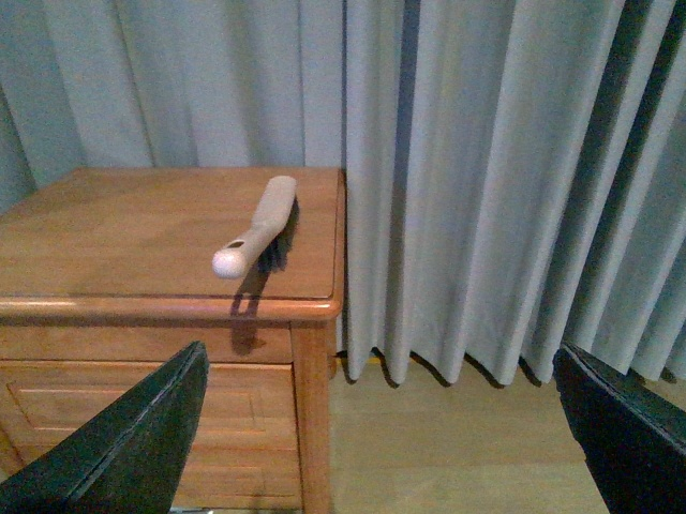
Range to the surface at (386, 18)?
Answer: approximately 63.5 centimeters
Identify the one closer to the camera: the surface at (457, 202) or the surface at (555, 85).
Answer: the surface at (555, 85)
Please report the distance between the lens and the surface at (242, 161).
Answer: approximately 77.4 centimeters
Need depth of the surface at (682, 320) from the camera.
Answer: approximately 93.9 centimeters
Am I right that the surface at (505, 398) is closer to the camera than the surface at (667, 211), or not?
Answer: no
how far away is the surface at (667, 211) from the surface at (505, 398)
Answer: approximately 52.2 centimeters
